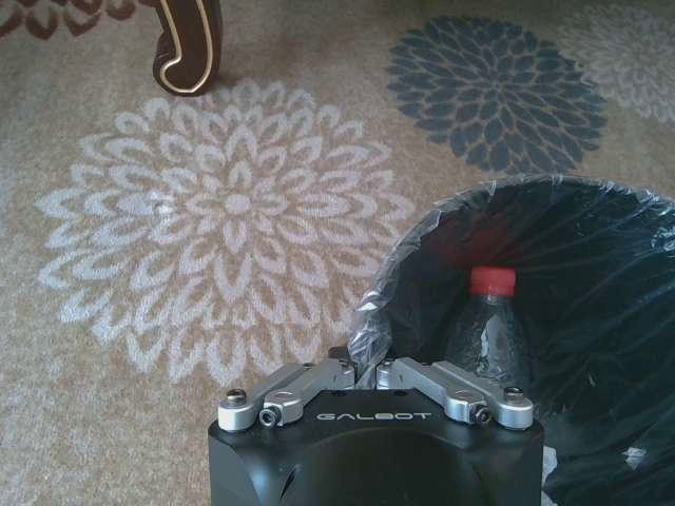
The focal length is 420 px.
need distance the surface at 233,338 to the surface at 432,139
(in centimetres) 40 cm
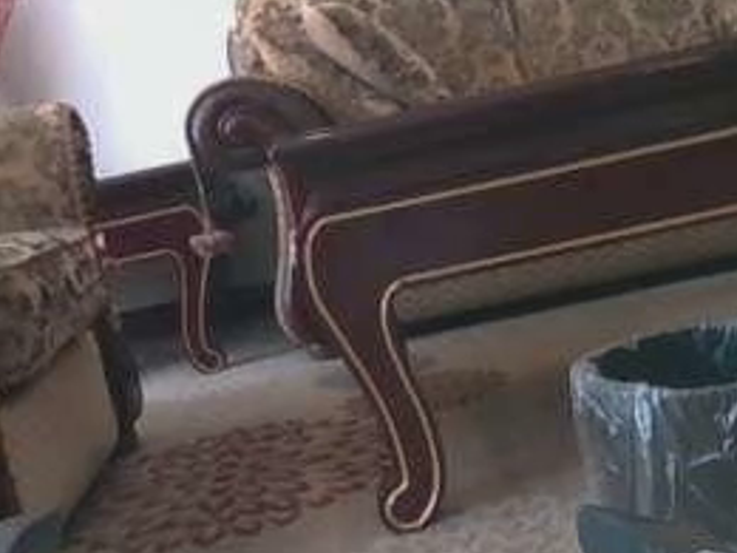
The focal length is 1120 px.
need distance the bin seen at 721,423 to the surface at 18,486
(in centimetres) 87 cm
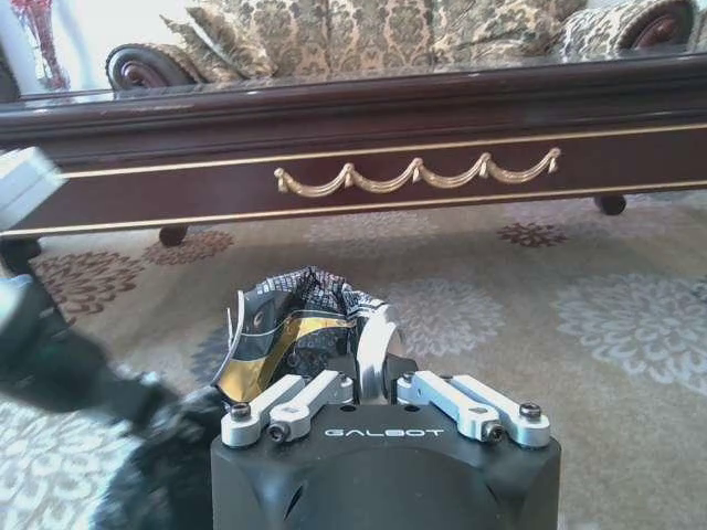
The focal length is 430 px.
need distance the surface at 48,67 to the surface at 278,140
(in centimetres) 244 cm
